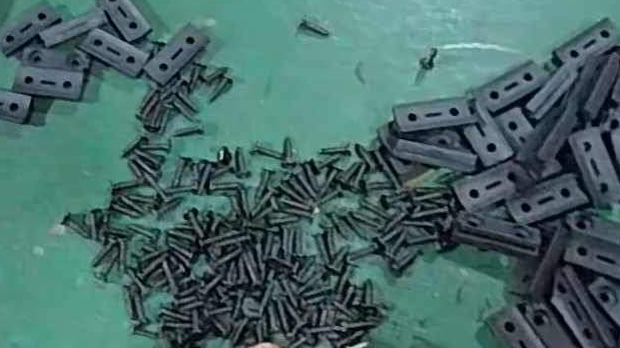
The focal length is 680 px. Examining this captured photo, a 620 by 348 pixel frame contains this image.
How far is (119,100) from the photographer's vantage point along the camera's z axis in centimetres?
33.0

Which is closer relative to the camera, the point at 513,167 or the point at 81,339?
the point at 81,339

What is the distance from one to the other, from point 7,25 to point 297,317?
0.205m

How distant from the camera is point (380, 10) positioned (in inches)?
14.24

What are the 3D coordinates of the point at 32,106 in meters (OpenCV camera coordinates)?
(-0.138, -0.033, 0.322)

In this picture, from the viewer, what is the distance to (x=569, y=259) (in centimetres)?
32.6

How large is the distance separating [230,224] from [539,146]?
5.74 inches

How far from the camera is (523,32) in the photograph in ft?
1.206

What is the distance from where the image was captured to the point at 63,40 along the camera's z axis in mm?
329

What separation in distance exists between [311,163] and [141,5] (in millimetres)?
120

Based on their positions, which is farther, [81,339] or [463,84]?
[463,84]

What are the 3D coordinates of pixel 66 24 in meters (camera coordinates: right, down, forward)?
(-0.125, -0.077, 0.332)

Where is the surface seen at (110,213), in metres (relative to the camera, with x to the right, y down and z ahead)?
(-0.094, 0.019, 0.314)

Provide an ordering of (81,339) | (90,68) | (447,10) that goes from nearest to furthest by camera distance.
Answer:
1. (81,339)
2. (90,68)
3. (447,10)

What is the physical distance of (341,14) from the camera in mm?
358

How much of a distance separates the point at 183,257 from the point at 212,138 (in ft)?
0.198

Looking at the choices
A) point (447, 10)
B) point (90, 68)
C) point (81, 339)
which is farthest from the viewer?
point (447, 10)

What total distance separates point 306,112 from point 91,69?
11.1 centimetres

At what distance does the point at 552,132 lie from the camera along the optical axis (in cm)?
33.6

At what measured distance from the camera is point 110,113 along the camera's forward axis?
329mm

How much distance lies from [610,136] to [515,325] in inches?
3.93

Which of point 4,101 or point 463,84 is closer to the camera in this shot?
point 4,101

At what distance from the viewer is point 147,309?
0.997ft
